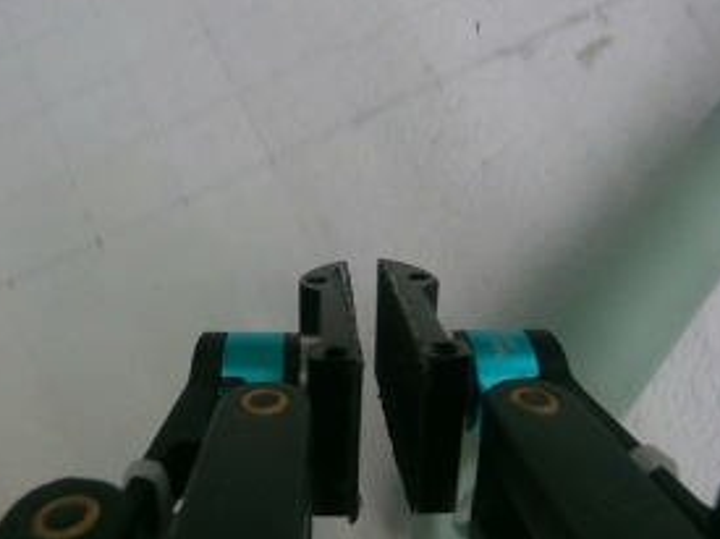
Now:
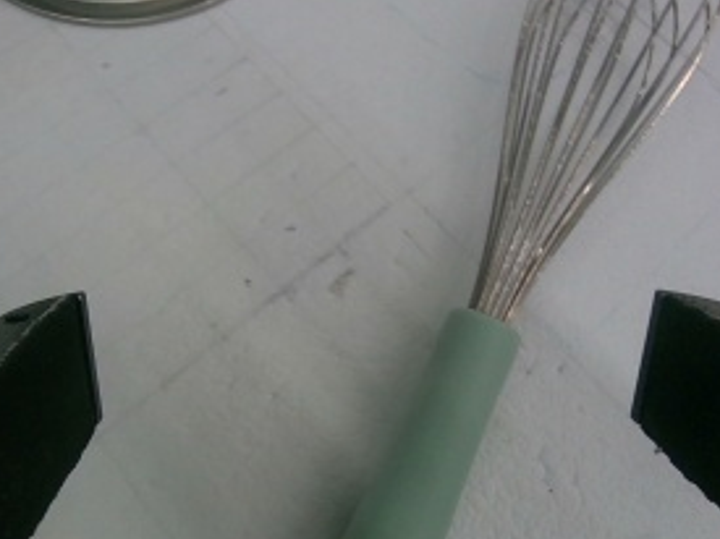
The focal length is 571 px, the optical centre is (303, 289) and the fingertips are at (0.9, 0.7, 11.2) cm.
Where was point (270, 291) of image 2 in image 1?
[504, 42]
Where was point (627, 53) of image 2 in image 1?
out of view
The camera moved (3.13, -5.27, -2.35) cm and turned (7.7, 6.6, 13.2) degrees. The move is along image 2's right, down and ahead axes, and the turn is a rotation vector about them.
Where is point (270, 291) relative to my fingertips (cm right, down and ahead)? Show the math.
Match in image 1: (504, 42)
Lens distortion: small
Without the rotation = (504, 42) rotated by (-7.7, -6.6, -13.2) degrees = (377, 105)
Shift in y = 105 − 291 = -186 px
Pixels from centre = 105 − 289 = -184 px
Depth = (focal length × move down − pixels from centre × move ahead) / shift = (571 × (-5.27) − (-184) × (-2.35)) / (-186) = (-3009.17 − 432.4) / (-186) = -3441.57 / (-186) = 18.5 cm
Right of the camera = (x − centre x) × depth / focal length = (270 − 303) × 18.5 / 571 = -1.1 cm
Down from the camera = (y − centre y) × depth / focal length = (291 − 289) × 18.5 / 571 = 0.1 cm
Offset = (right, down, depth) − fingertips = (-1.1, 0.1, 18.5) − (0.9, 0.7, 11.2) = (-2.0, -0.6, 7.3) cm
Between the fingers? no
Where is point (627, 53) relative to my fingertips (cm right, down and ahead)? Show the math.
Match in image 1: out of view, so can't triangulate
Depth by eye ≈ 21.6 cm
Right of the camera ≈ 12.4 cm
Down from the camera ≈ -9.0 cm
Offset = (right, down, depth) − fingertips = (12.4, -9.0, 21.6) − (0.9, 0.7, 11.2) = (11.5, -9.7, 10.4) cm
Between the fingers? no
